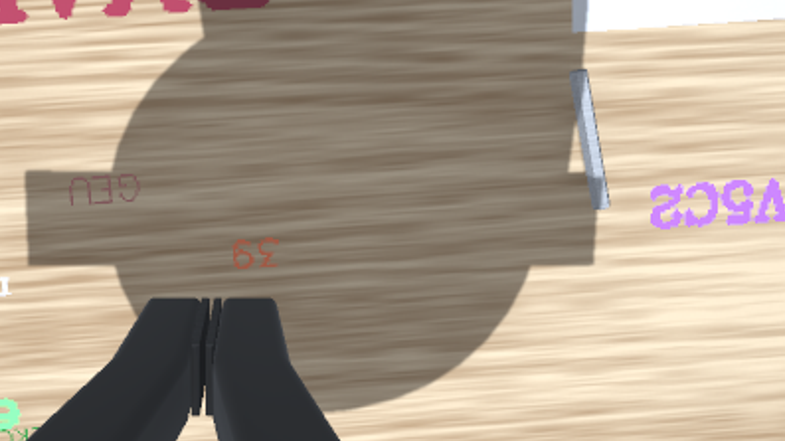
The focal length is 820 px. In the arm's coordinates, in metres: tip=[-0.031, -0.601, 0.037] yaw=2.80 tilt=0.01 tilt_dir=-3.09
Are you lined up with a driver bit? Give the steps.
Driver bit: pixel (590, 139)
Spot straight below the gripper: (222, 264)
Offset right in the picture ≈ 0.078 m
Offset up in the picture ≈ 0.029 m
Picture right, in the arm's axes = (cos(yaw), sin(yaw)) = (cos(2.80), sin(2.80)) = (-0.942, 0.335)
Picture up, in the arm's axes = (-sin(yaw), cos(yaw)) = (-0.335, -0.942)
Move = offset right × picture right + offset up × picture up = 0.078 × (-0.942, 0.335) + 0.029 × (-0.335, -0.942) = (-0.083, -0.001) m
New position = tip + move = (-0.031, -0.601) + (-0.083, -0.001) = (-0.114, -0.602) m
Length of the move = √((-0.083)² + (-0.001)²) = 0.083 m
Lined up (within 0.02 m)? 0.083 ≥ 0.02, so no
